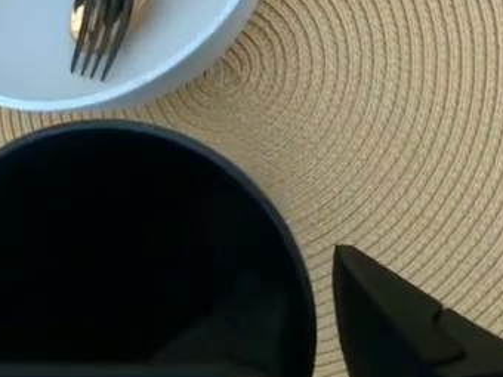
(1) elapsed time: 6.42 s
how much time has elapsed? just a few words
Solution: 6.42 seconds
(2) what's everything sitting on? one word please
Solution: placemat
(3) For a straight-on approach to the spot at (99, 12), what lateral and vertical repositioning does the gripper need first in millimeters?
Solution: 83 millimetres left / 52 millimetres up
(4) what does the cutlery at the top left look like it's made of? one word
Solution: metal
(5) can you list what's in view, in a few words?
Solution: fork, white dish, woven mat, black gripper parts
